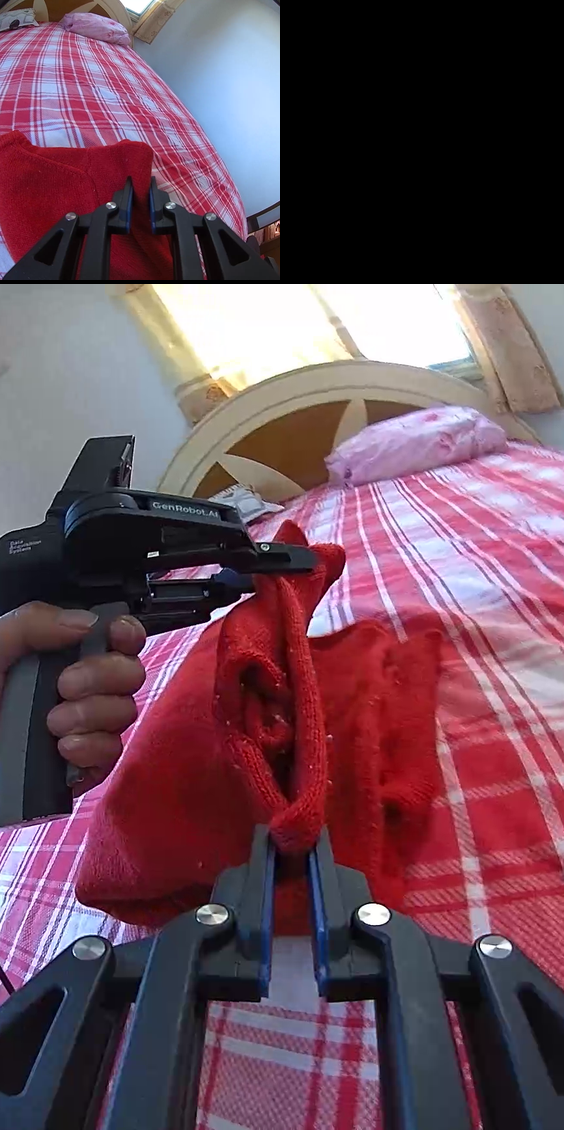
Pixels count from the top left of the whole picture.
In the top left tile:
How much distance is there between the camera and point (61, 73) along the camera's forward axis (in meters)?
0.298

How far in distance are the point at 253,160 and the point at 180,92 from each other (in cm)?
115.9

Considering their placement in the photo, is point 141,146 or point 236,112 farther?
point 236,112

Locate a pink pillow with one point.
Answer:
[97,28]

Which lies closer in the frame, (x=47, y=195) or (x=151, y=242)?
(x=151, y=242)

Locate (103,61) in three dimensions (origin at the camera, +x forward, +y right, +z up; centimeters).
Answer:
(48.2, -15.8, 34.2)

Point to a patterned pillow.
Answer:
(7, 21)

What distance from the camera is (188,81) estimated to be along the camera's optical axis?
56.58 inches

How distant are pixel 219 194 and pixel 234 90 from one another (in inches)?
47.83

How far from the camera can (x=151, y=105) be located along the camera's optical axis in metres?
0.460

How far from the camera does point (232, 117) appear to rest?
1.095 metres

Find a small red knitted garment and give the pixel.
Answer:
(48, 178)

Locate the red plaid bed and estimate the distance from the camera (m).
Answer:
[69, 86], 0.287 m

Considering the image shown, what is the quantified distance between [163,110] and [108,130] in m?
0.283

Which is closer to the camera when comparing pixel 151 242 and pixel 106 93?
pixel 151 242

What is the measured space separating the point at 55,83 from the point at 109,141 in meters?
0.215

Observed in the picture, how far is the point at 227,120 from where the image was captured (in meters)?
1.140

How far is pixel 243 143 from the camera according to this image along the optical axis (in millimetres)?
1017

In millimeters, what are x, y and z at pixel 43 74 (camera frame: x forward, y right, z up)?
(255, -263, 182)

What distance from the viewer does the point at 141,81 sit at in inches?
22.27

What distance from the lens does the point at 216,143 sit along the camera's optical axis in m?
1.246

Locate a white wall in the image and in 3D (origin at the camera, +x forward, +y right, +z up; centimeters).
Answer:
(241, 86), at (97.7, 104.9, 57.8)
